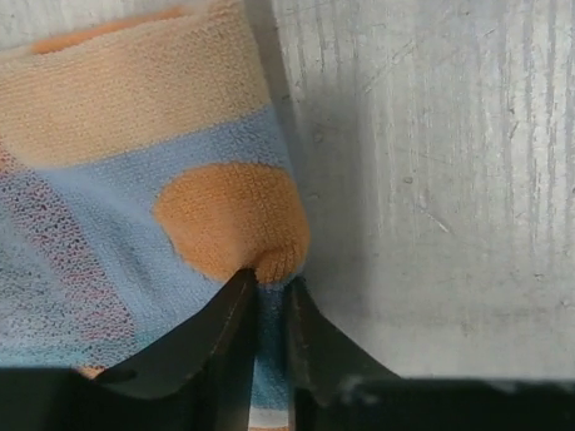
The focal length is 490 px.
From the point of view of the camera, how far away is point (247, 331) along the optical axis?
0.387ft

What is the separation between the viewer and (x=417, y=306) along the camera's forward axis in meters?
0.14

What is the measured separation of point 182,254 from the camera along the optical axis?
15.0 centimetres

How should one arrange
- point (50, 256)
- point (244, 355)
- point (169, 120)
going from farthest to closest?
point (50, 256) > point (169, 120) > point (244, 355)

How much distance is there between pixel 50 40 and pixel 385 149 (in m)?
0.10

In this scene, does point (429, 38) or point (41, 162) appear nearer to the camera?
point (429, 38)

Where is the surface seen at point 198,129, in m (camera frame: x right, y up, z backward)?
(-0.024, 0.023, -0.133)

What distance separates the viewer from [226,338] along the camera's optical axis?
9.3 centimetres

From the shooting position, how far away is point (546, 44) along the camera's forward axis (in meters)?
0.12

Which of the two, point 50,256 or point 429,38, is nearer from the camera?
point 429,38

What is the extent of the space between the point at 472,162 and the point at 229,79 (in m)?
0.07

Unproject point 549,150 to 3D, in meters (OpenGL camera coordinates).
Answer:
(0.065, 0.016, -0.123)

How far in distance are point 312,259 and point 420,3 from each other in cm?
7.4

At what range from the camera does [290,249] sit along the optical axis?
0.14 meters

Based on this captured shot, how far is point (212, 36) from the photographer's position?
12.3 cm

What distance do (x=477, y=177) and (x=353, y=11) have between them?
0.05 meters

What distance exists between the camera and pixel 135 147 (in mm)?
137

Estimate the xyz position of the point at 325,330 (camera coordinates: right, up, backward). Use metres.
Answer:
(0.008, -0.023, -0.098)

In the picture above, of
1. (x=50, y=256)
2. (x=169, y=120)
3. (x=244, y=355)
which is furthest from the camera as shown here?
(x=50, y=256)

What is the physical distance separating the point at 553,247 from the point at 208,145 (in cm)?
9.6

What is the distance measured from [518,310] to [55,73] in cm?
14.4

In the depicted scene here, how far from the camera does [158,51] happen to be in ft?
0.41

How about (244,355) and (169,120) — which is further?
(169,120)
